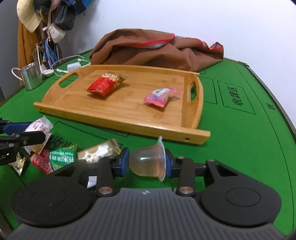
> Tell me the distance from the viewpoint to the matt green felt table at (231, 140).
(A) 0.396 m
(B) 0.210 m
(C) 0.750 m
B
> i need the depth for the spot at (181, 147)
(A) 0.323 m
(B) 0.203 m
B
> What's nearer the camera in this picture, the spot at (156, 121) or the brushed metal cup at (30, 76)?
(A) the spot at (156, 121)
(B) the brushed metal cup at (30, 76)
A
